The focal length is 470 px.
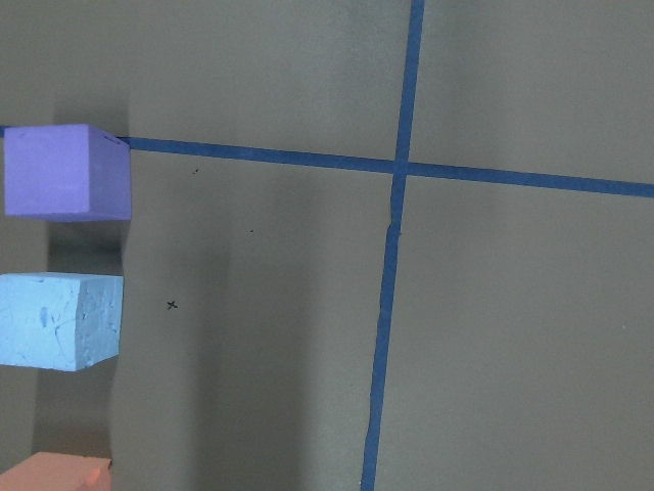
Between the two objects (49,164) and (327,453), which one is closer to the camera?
(49,164)

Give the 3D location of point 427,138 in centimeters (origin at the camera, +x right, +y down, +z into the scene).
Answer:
(7.7, -8.1, 36.3)

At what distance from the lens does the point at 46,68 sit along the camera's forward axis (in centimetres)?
37.9

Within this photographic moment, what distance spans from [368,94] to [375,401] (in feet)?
0.774

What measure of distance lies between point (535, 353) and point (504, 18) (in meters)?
0.256

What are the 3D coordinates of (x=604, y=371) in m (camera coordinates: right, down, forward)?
(0.207, 0.096, 0.352)

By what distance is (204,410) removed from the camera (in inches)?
14.42

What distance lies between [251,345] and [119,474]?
146 millimetres

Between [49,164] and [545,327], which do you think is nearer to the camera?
[49,164]

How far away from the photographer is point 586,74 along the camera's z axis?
35.7cm

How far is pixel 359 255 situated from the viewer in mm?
363

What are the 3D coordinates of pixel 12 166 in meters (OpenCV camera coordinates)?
(-0.212, -0.052, 0.316)

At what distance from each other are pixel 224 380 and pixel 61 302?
0.423 ft

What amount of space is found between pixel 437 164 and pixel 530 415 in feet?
0.664

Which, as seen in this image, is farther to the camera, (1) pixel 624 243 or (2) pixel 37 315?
(1) pixel 624 243

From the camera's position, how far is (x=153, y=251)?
0.372m

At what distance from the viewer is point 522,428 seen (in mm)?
354

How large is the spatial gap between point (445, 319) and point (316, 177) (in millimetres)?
147

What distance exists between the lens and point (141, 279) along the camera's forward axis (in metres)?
0.372

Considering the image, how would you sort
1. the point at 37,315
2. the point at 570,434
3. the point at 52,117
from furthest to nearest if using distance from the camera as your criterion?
1. the point at 52,117
2. the point at 570,434
3. the point at 37,315

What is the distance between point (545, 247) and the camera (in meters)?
0.356

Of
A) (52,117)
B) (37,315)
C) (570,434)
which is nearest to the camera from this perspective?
(37,315)

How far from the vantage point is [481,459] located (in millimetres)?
355
